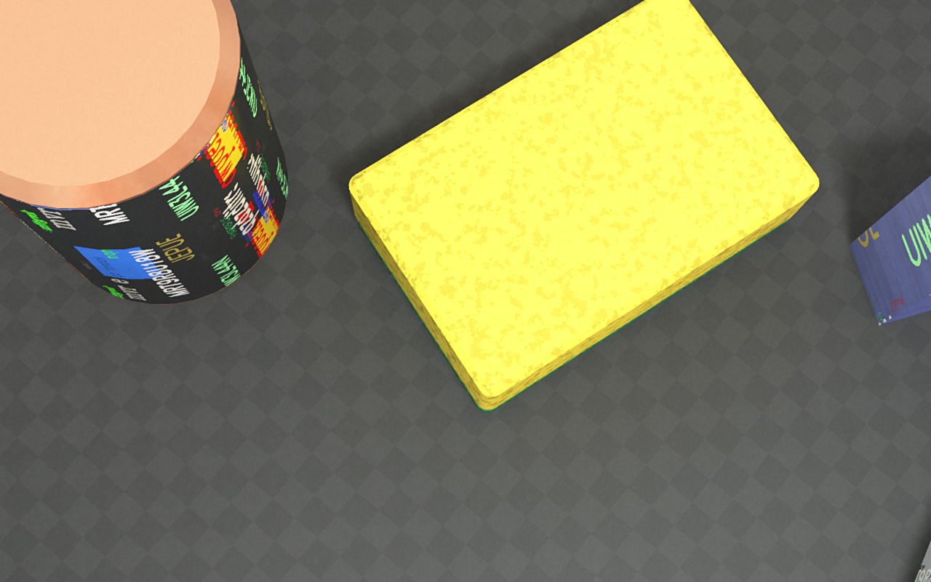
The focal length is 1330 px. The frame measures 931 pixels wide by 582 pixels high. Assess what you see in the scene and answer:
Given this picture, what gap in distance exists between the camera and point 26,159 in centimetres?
29.7

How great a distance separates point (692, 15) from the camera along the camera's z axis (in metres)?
0.388

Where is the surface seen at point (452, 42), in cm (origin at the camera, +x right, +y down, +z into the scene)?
(-0.4, -7.9, 42.3)

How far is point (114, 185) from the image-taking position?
0.297 m

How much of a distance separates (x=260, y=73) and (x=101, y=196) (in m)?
0.132

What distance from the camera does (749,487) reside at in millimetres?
394

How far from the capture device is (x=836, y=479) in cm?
39.5

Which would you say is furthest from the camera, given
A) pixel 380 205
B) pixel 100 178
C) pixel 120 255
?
pixel 380 205

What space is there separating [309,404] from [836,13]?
0.209 meters

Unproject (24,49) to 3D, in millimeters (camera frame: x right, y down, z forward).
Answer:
(-101, -55, 303)

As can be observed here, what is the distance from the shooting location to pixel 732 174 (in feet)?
1.237

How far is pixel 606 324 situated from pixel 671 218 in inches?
1.41

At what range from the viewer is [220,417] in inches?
15.55

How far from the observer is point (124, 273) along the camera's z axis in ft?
1.179

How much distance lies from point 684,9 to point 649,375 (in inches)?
4.28

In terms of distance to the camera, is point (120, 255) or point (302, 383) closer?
point (120, 255)

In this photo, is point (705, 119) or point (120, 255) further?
point (705, 119)

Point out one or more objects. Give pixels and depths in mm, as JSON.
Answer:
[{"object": "sponge", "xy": [579, 197], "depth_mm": 374}]
